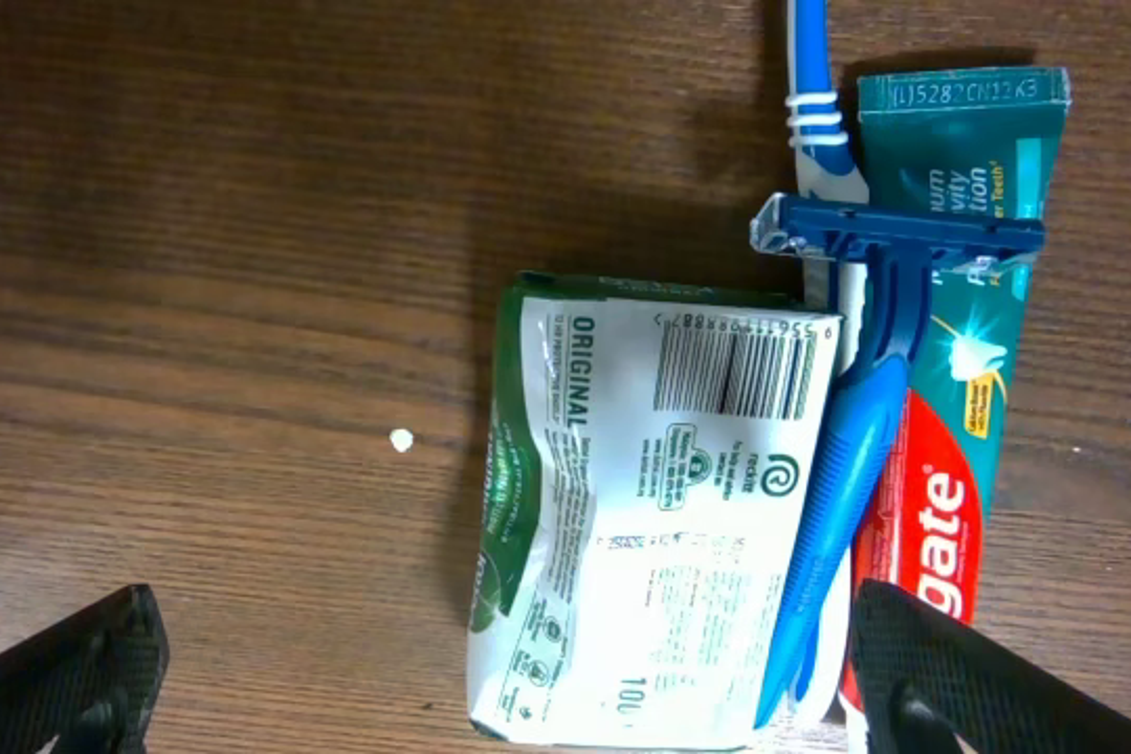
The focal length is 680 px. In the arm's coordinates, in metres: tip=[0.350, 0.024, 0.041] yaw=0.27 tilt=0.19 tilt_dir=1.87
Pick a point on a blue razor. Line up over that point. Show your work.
Blue razor: pixel (907, 244)
Going straight down, the gripper lands at: (491, 514)
Gap right in the image ~ 0.066 m
Gap up in the image ~ 0.051 m
Image right, in the arm's axes = (cos(yaw), sin(yaw)) = (cos(0.27), sin(0.27)) = (0.964, 0.267)
Image up, in the arm's axes = (-sin(yaw), cos(yaw)) = (-0.267, 0.964)
Move = gap right * image right + gap up * image up = 0.066 * (0.964, 0.267) + 0.051 * (-0.267, 0.964) = (0.050, 0.067) m
Target = tip + move = (0.350, 0.024) + (0.050, 0.067) = (0.400, 0.091) m
Length of the move = sqrt(0.050**2 + 0.067**2) = 0.084 m
Lined up to begin with (within 0.02 m)? 0.084 >= 0.02, so no
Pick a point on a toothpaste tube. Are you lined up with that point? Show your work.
Toothpaste tube: pixel (960, 126)
Going straight down, the gripper lands at: (491, 514)
Gap right in the image ~ 0.082 m
Gap up in the image ~ 0.072 m
Image right, in the arm's axes = (cos(yaw), sin(yaw)) = (cos(0.27), sin(0.27)) = (0.964, 0.267)
Image up, in the arm's axes = (-sin(yaw), cos(yaw)) = (-0.267, 0.964)
Move = gap right * image right + gap up * image up = 0.082 * (0.964, 0.267) + 0.072 * (-0.267, 0.964) = (0.060, 0.091) m
Target = tip + move = (0.350, 0.024) + (0.060, 0.091) = (0.410, 0.115) m
Length of the move = sqrt(0.060**2 + 0.091**2) = 0.109 m
Lined up (within 0.02 m)? 0.109 >= 0.02, so no
